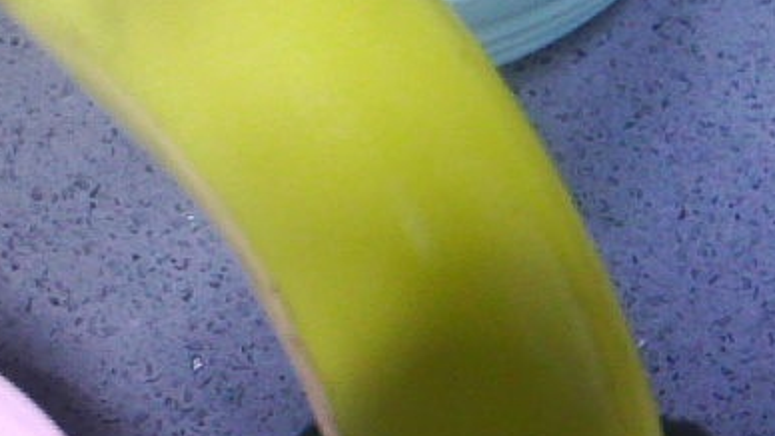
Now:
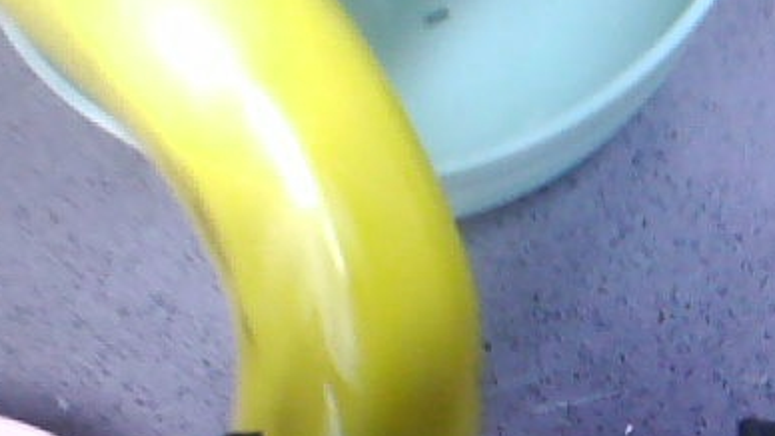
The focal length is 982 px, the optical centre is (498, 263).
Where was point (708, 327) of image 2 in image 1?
[738, 225]
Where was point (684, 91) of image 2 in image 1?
out of view
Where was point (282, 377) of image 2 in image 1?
moved
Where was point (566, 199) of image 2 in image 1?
[572, 71]
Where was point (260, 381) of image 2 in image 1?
moved
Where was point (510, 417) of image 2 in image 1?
hidden
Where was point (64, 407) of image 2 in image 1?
out of view
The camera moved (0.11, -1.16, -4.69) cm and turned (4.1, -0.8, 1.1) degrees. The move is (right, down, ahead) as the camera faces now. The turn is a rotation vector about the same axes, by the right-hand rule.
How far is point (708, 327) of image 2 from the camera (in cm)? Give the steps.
Match in image 1: (738, 225)
Lens distortion: small
Corrected for the turn = (738, 225) rotated by (-4.1, 0.8, -1.1) degrees = (752, 291)
Disparity in x = 752 − 708 = 44 px
Pixels from centre = 752 − 498 = 254 px
Depth = (focal length × move right − pixels from centre × move ahead) ÷ disparity = (982 × 0.11 − 254 × (-4.69)) ÷ 44 = (108.02 − (-1191.26)) ÷ 44 = 1299.28 ÷ 44 = 29.5 cm
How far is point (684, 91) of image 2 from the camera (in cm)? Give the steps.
Match in image 1: out of view, so can't triangulate
Depth by eye ≈ 31.7 cm
